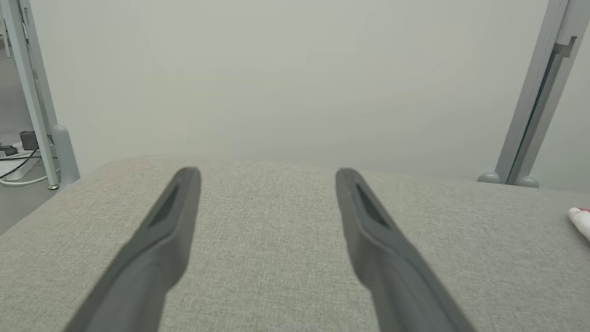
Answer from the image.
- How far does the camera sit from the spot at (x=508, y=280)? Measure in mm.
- 273 mm
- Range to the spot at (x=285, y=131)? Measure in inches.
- 29.5 in
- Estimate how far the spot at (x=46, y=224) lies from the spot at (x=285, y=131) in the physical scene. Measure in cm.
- 48.7 cm
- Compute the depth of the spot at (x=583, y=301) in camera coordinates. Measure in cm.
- 25.6 cm
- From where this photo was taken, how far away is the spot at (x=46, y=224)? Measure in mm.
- 333 mm
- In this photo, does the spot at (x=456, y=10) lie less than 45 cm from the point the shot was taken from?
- No
